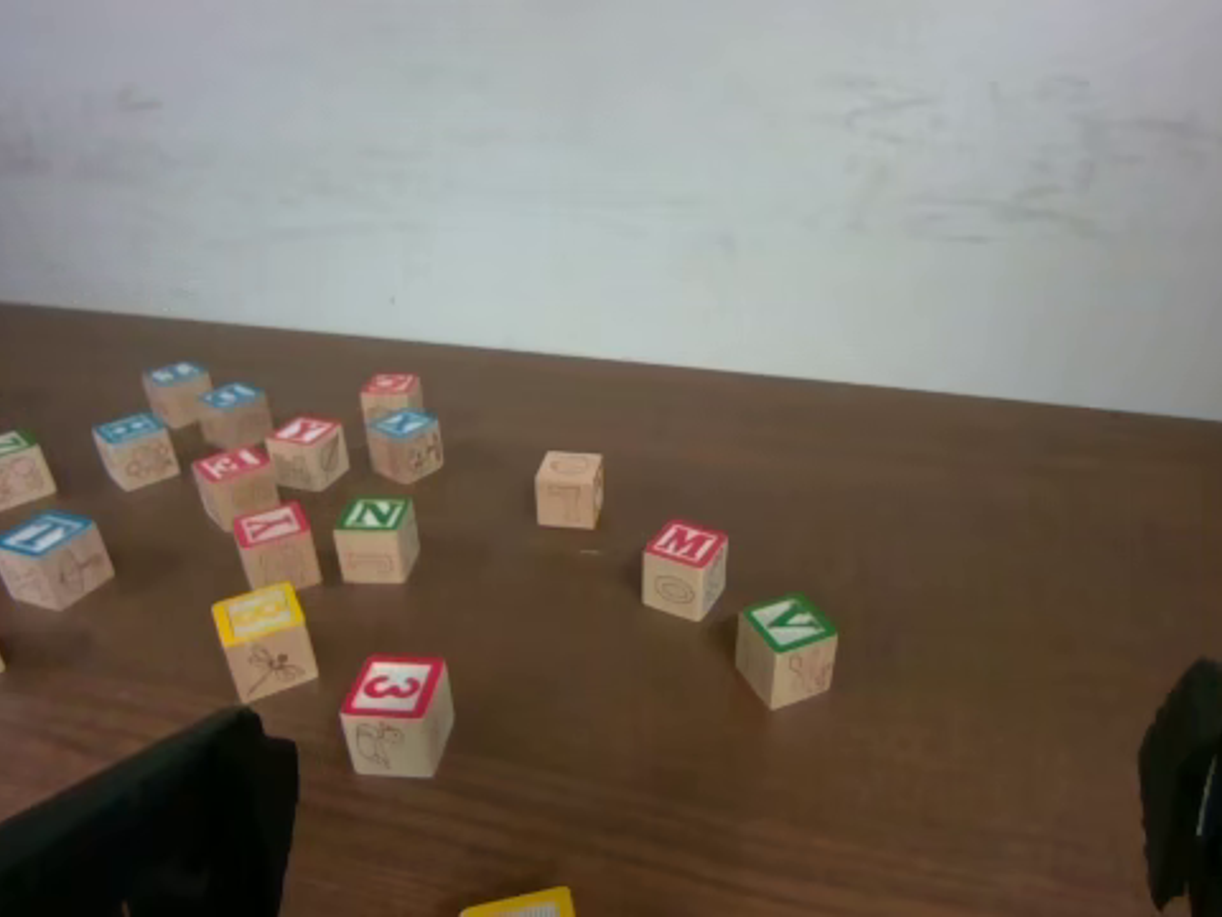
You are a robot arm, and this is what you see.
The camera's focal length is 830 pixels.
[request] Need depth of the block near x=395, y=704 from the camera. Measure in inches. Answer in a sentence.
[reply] The range from the camera to the block near x=395, y=704 is 11.4 in.
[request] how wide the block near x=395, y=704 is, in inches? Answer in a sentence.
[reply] The real-world width of the block near x=395, y=704 is close to 1.5 in.
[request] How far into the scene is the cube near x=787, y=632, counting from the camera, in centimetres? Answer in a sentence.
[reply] The cube near x=787, y=632 lies at roughly 32.8 cm from the camera.
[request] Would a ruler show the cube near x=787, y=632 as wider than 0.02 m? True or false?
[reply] true
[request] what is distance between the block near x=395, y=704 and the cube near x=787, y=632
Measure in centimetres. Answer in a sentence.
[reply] The vector from the block near x=395, y=704 to the cube near x=787, y=632 has a length of 14.9 cm.
